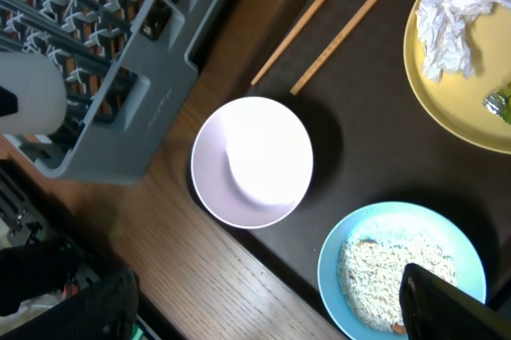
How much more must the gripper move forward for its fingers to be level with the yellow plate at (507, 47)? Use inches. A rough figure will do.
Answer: That'd be 8 in.
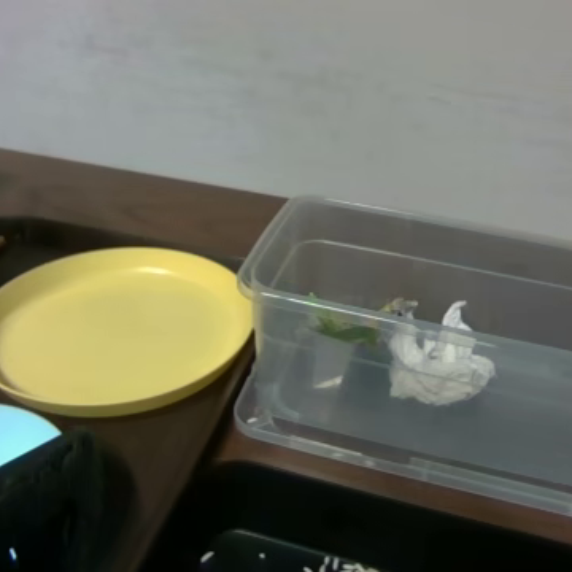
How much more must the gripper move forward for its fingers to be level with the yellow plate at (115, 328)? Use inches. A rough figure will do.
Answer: That'd be 10 in.
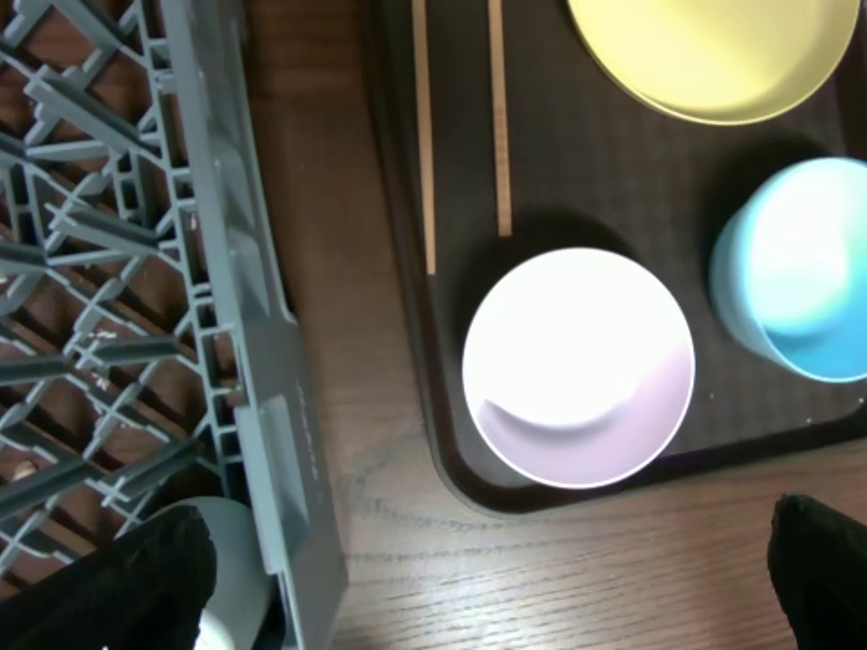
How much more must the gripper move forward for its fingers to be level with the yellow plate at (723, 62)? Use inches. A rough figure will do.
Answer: That'd be 12 in.
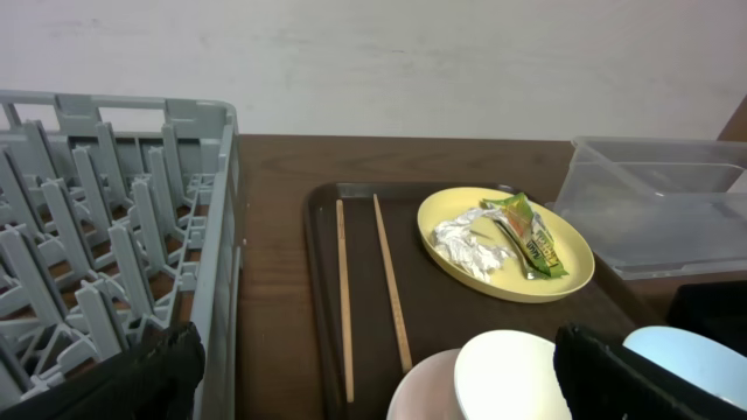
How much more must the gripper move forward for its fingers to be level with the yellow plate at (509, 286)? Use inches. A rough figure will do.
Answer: That'd be 9 in.
